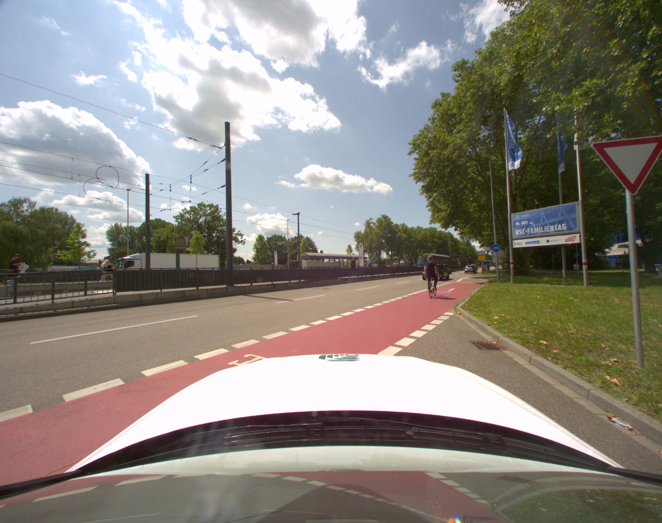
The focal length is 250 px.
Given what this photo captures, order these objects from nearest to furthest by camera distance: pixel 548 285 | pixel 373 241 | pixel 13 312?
1. pixel 13 312
2. pixel 548 285
3. pixel 373 241

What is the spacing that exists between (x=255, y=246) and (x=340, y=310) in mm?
45594

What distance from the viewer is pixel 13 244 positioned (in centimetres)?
4013

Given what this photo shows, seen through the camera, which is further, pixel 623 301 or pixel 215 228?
pixel 215 228

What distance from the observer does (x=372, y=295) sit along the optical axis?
11.6 meters

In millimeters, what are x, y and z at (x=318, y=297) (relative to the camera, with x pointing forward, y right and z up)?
(11113, -748, -1669)

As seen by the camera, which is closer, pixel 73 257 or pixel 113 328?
pixel 113 328

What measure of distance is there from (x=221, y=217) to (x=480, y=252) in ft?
166

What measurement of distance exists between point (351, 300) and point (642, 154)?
8154mm

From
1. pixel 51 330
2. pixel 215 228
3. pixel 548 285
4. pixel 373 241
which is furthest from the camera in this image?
pixel 373 241

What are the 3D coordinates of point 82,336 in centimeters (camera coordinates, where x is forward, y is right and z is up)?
(522, -532, -159)

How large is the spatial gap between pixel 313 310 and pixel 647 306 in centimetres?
899

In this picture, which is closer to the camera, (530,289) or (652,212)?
(530,289)

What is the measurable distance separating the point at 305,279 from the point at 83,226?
32409mm

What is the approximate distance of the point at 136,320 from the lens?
6.86 metres

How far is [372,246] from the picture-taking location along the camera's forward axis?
256 ft

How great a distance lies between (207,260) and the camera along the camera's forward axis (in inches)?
1362

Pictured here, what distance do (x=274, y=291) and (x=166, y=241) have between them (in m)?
54.7

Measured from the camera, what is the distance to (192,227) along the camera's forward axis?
52.9 m

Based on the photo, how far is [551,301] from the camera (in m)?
7.36

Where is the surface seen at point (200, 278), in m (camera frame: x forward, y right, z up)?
(11.22, -6.13, -0.83)

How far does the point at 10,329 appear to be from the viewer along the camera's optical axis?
591 cm

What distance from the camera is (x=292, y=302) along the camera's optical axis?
9838mm
